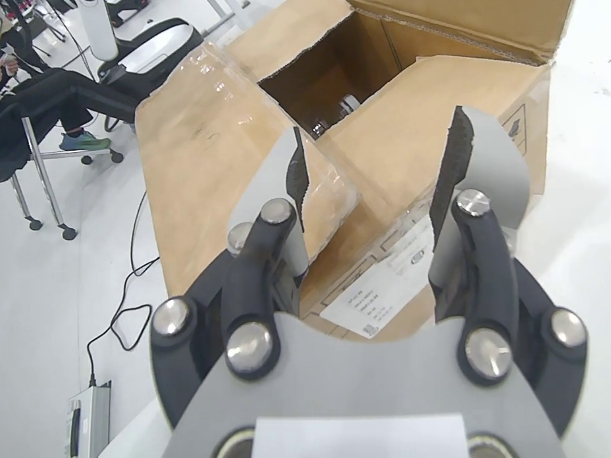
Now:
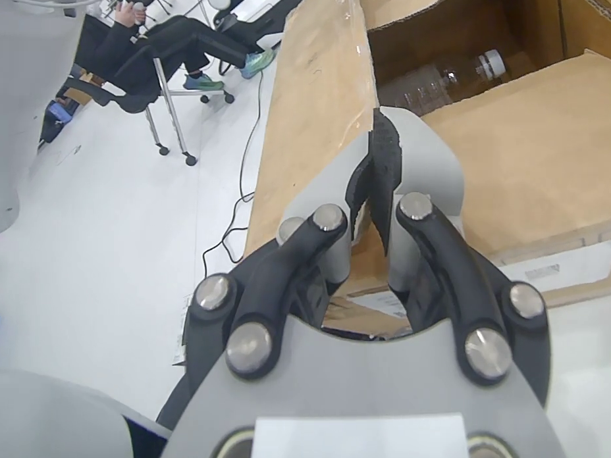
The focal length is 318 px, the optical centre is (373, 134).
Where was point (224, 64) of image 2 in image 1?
[111, 120]
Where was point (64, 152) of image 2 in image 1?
out of view
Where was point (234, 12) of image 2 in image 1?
[122, 63]
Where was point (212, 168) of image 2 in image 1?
[96, 241]
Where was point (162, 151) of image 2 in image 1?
[34, 225]
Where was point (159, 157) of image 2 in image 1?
[29, 233]
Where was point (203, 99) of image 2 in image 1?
[85, 160]
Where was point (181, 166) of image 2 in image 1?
[57, 241]
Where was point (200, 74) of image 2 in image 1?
[81, 132]
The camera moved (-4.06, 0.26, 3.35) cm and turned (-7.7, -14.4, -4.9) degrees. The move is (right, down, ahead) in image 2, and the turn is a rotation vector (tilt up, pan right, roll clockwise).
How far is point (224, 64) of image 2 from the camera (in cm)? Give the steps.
Match in image 1: (111, 120)
Lens distortion: small
With the camera's turn undone = (111, 120) rotated by (7.7, 14.4, 4.9) degrees = (224, 65)
Shift in y = 65 − 64 = 1 px, too small to triangulate
Estimated depth ≈ 252.3 cm
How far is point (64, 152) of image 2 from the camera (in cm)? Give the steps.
Match in image 1: out of view, so can't triangulate
Estimated depth ≈ 354.0 cm
